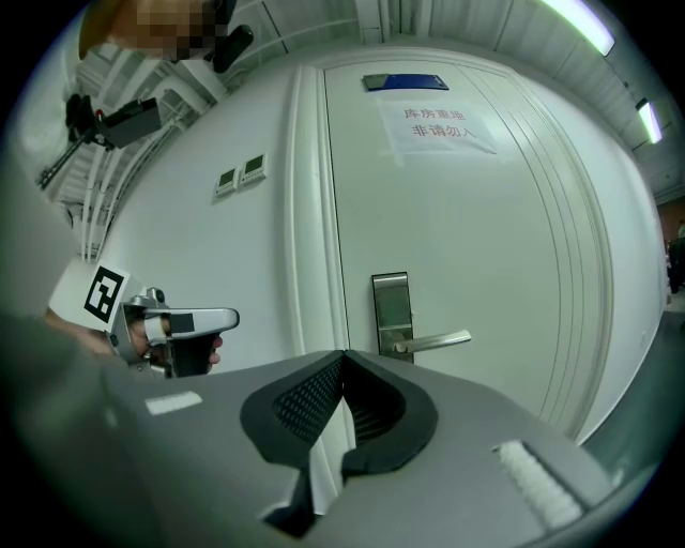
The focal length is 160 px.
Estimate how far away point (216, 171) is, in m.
0.44
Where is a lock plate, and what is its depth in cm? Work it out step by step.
Position in the image: (391, 309)
Edge pixels: (376, 320), (411, 316)
Span in pixels = √((411 − 376)² + (320 − 316)²) = 35 px
Real span ≈ 6.9 cm
Depth = focal length × real span / span in pixels = 160 × 6.9 / 35 = 31.5 cm
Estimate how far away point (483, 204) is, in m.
0.28
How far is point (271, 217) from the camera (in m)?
0.37
